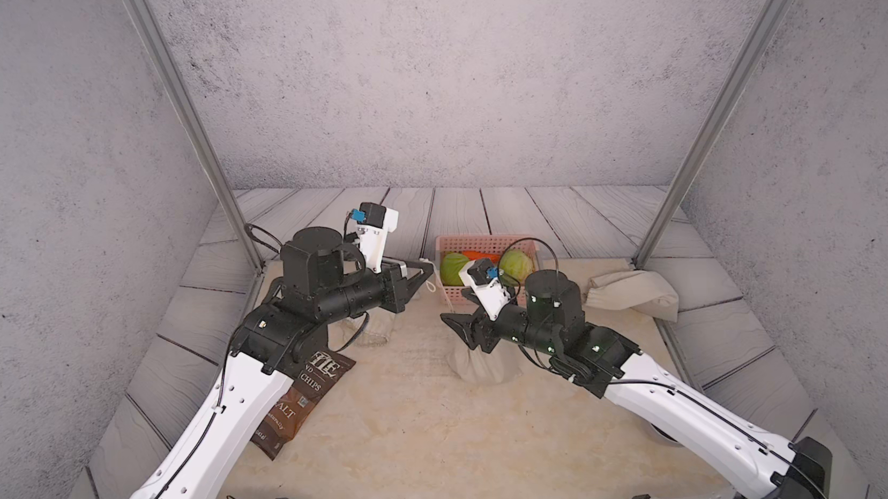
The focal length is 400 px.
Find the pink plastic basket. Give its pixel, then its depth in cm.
(515, 256), 113.6 cm
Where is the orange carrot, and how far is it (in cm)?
(472, 255), 123.2 cm
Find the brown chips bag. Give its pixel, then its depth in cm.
(324, 372), 95.5 cm
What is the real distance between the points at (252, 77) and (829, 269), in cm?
115.5
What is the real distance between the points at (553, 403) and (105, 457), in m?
0.872
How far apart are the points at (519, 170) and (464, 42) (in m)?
0.335
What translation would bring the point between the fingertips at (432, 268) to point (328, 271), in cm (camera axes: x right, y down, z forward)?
-12.1, 1.1, -15.1
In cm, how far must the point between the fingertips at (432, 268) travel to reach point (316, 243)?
20.8
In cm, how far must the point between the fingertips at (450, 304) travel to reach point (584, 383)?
26.4
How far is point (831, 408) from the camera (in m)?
0.688
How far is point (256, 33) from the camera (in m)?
0.813
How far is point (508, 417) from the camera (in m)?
0.916
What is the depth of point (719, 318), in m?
0.945
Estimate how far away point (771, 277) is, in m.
0.802
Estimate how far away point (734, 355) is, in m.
0.896
